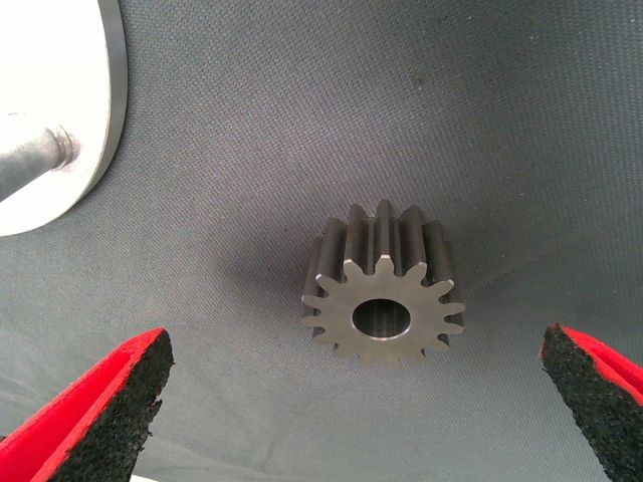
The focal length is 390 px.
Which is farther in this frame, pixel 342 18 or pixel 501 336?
pixel 501 336

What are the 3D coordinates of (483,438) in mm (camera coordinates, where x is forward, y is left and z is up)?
(171, -71, -85)

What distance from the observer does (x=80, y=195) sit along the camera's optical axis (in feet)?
0.359

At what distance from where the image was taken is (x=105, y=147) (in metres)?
0.100

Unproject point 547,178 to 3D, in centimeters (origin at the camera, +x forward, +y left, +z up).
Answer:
(9.7, -5.6, 1.8)

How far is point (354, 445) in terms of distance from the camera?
18.8 centimetres

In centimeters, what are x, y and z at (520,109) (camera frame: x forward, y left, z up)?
(8.8, -4.5, 3.2)

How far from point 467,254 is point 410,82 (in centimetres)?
5.2

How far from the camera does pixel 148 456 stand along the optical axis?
22.2 cm

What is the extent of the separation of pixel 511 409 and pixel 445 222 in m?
0.097

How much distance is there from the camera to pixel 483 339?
0.134m

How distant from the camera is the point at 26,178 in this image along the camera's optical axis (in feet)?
0.300

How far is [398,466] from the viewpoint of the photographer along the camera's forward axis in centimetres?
19.5

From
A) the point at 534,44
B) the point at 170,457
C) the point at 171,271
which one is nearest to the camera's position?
the point at 534,44

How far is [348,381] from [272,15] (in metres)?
0.130

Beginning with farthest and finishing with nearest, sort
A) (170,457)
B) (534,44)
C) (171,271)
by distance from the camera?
(170,457) > (171,271) > (534,44)

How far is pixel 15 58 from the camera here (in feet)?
0.288

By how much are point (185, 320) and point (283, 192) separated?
71 millimetres

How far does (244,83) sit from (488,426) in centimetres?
16.4

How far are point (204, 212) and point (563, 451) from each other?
0.183 metres

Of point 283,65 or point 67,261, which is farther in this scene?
point 67,261

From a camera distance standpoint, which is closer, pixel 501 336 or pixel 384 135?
pixel 384 135

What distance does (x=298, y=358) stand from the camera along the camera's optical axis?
15.2 cm
